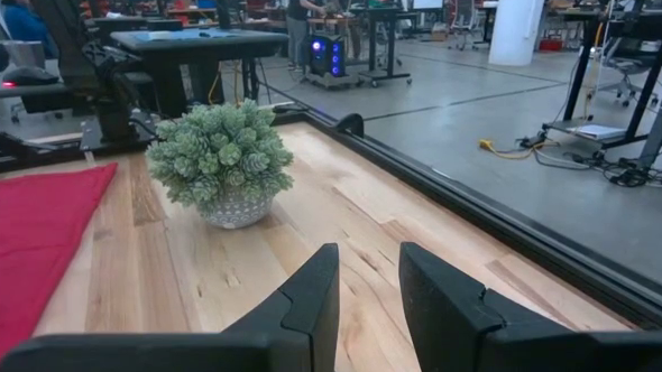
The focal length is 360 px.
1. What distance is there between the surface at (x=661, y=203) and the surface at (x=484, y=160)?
I'd say 102.0 centimeters.
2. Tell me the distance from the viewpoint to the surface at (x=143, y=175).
The depth is 57.0 centimeters.
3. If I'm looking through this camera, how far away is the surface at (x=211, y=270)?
Depth: 36.4 centimeters.
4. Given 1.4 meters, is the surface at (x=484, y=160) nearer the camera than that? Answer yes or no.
No
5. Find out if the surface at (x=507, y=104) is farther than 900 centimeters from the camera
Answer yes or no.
No
